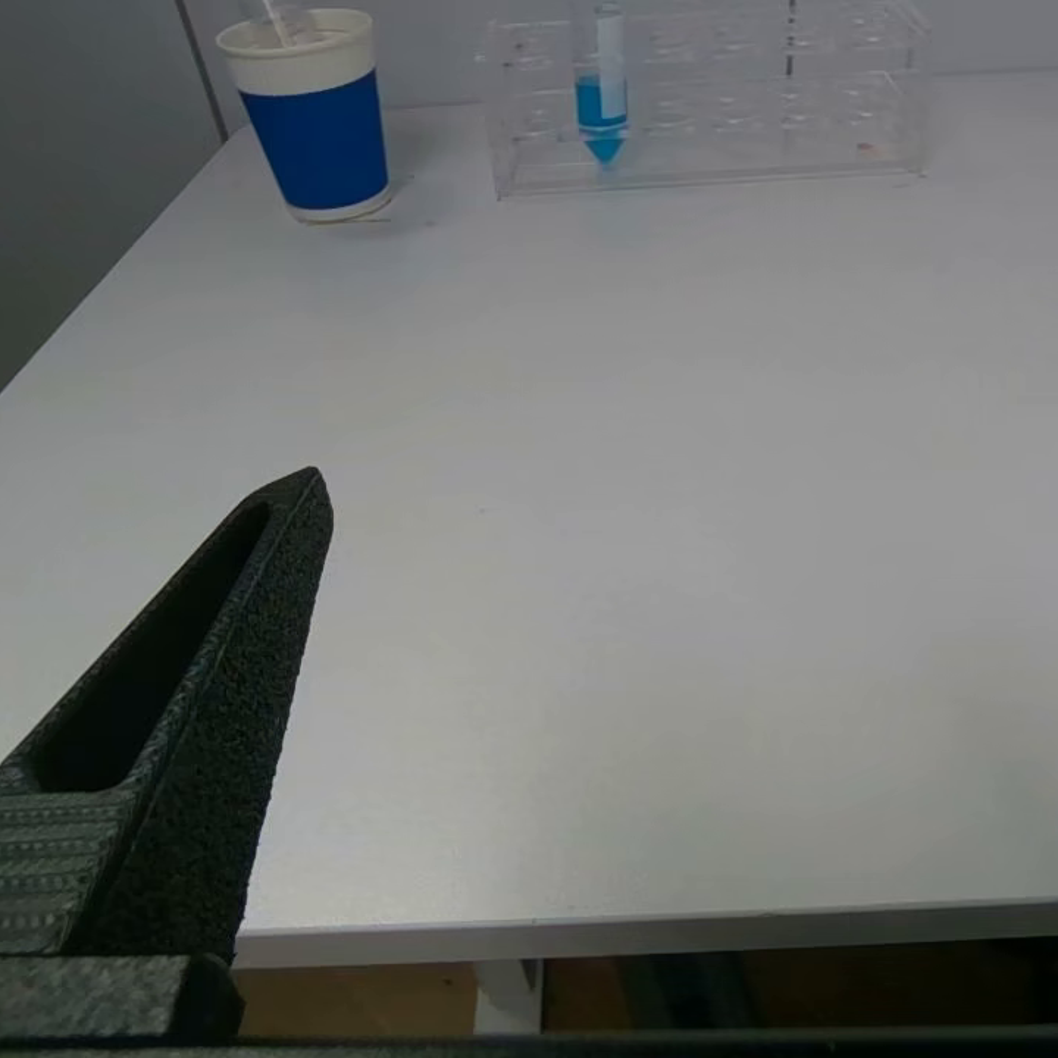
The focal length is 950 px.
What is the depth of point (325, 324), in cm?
43.6
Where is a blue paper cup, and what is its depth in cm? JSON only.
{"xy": [306, 78], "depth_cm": 46.7}
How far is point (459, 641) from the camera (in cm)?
28.5
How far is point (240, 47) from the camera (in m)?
0.46
